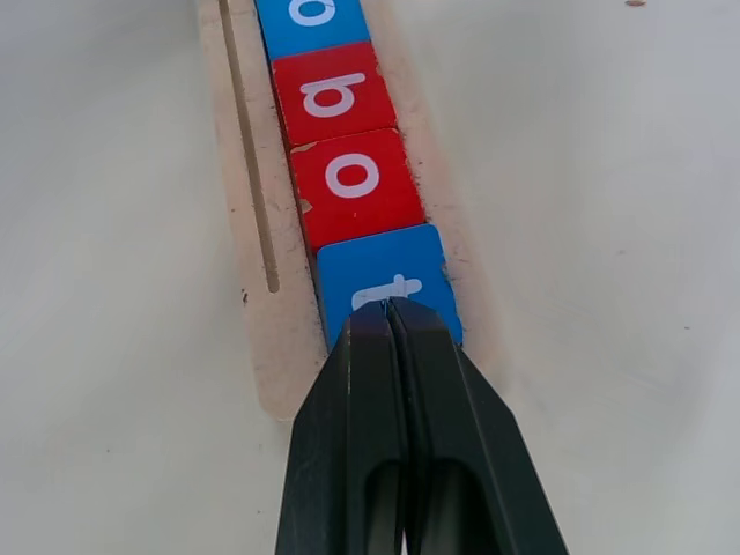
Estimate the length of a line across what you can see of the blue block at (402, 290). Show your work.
Real size ≈ 3.1 cm
Opposite edges: (322, 306), (447, 282)
Size in the image = √((447 - 322)² + (306 - 282)²) = 127 px
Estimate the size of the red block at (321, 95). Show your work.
Real size ≈ 3.1 cm
Opposite edges: (280, 104), (384, 82)
Size in the image = √((384 - 280)² + (104 - 82)²) = 106 px
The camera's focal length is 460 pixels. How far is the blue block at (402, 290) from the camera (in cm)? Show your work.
Depth = focal length · real size / size in the image = 460 · 3.1 / 127 = 11.2 cm
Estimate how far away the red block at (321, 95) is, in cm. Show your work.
Depth = focal length · real size / size in the image = 460 · 3.1 / 106 = 13.5 cm
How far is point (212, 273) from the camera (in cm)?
14.5
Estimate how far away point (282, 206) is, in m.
0.125
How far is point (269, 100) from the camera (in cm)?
13.6
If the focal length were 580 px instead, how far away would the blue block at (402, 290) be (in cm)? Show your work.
Depth = focal length · real size / size in the image = 580 · 3.1 / 127 = 14.2 cm
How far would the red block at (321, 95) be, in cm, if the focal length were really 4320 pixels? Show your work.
Depth = focal length · real size / size in the image = 4320 · 3.1 / 106 = 126.3 cm
